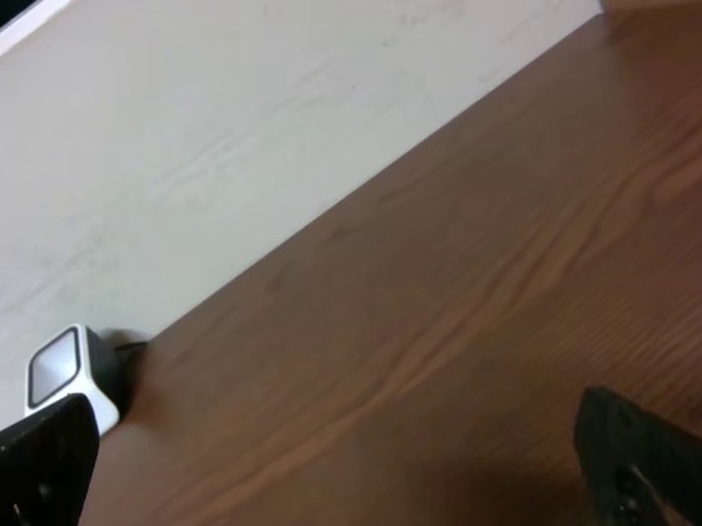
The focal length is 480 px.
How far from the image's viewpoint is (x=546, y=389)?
269mm

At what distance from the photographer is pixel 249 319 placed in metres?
0.514

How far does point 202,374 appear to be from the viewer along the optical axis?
18.87 inches

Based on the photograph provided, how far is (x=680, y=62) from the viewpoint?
1.444 feet

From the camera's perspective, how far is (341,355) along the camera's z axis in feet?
1.268

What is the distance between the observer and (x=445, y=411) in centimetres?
29.4

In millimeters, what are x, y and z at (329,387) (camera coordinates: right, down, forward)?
(-17, 96, 365)

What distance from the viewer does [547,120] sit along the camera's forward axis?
1.612ft

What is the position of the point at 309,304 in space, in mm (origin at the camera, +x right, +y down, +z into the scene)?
(-42, 41, 472)

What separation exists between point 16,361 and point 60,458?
629 millimetres

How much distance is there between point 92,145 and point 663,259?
53.9 cm

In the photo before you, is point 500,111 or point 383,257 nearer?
point 383,257

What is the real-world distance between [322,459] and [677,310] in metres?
0.229

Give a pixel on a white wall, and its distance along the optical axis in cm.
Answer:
(158,161), 53.9 cm

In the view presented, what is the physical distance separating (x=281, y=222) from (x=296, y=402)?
290mm

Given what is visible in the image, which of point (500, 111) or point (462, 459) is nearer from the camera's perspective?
point (462, 459)

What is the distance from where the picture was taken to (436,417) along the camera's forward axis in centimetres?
29.3
